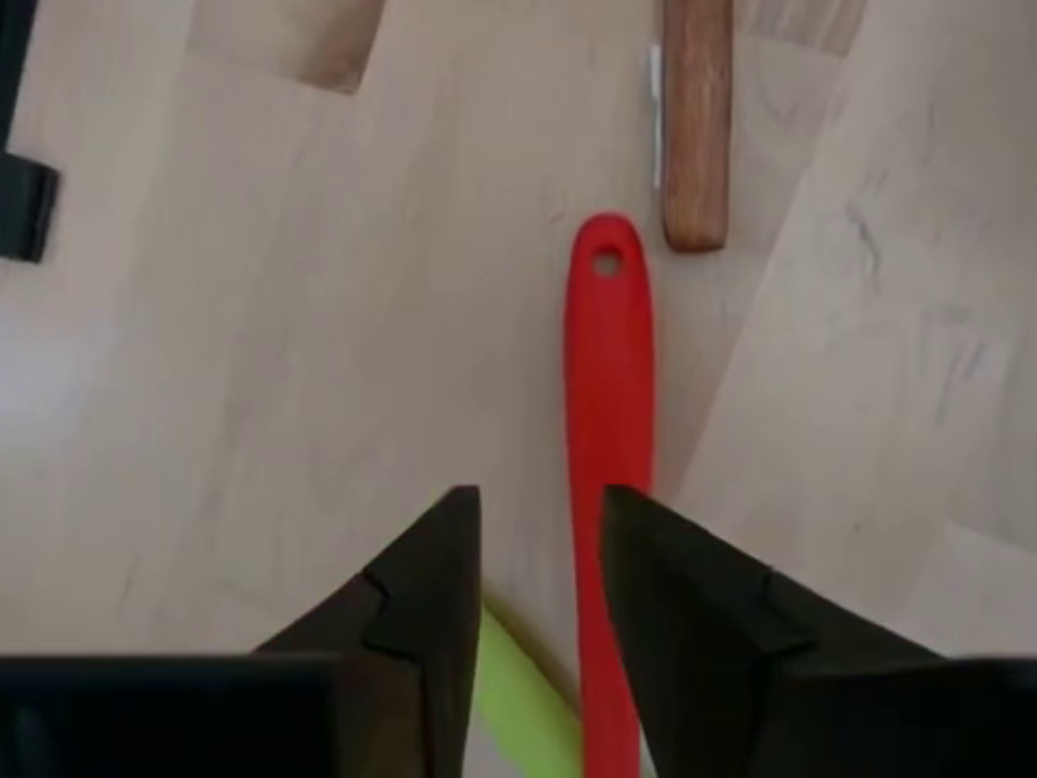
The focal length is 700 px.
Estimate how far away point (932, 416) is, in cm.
13.1
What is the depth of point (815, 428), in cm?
13.6
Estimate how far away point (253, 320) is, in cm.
16.5
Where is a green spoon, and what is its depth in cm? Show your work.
Pixel: (519, 675)
Opposite edges: (485, 731), (547, 678)
Span in the image = √((547 − 485)² + (731 − 678)²) = 82 px
Physical span ≈ 1.7 cm
Distance = focal length × physical span / span in the image = 700 × 1.7 / 82 = 14.5 cm
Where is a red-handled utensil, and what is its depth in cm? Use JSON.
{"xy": [610, 411], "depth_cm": 13.8}
